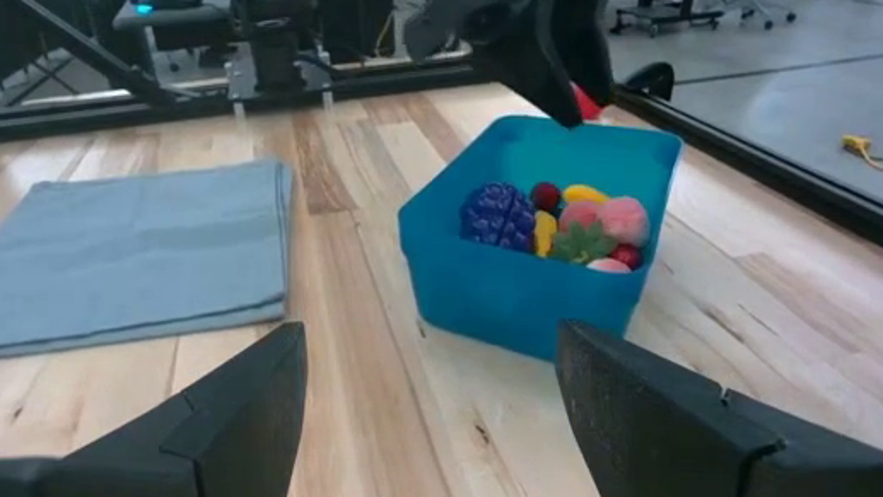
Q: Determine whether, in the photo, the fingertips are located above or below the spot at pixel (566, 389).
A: Above
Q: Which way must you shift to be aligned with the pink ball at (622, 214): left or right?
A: Right
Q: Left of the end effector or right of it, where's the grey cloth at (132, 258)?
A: Left
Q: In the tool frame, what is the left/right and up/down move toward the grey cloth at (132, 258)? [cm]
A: 18.7cm left and 9.2cm down
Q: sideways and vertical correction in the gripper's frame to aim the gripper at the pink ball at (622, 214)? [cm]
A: 13.8cm right and 4.5cm down
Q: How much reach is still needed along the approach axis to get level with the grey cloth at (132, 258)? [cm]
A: Around 26.9cm
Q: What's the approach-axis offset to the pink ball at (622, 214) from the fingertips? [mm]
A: Around 226mm
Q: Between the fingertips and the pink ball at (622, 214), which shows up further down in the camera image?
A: The fingertips
